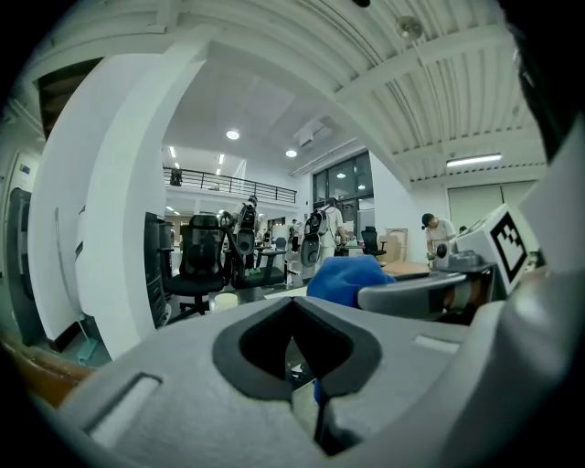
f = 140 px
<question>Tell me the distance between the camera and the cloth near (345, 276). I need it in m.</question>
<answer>0.14 m</answer>
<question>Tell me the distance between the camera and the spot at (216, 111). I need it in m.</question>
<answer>3.54 m</answer>
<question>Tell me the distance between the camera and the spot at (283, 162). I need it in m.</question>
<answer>7.18 m</answer>
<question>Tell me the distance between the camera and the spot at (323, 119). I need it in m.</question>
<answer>4.41 m</answer>
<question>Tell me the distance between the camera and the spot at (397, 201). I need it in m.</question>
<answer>3.94 m</answer>
